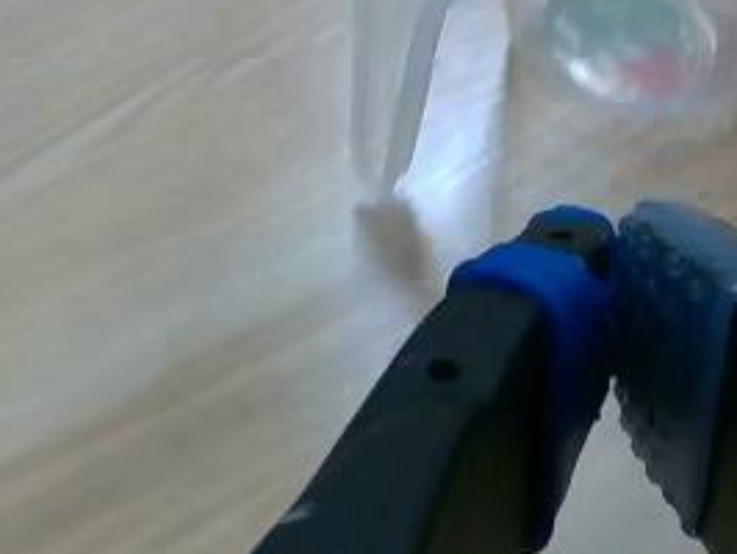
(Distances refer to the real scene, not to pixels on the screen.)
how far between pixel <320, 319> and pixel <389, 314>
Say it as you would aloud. two centimetres
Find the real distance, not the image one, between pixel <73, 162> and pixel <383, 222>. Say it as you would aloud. nine centimetres
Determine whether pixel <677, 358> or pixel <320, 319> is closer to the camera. pixel <677, 358>
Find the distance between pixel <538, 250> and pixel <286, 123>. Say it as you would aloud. twenty-two centimetres
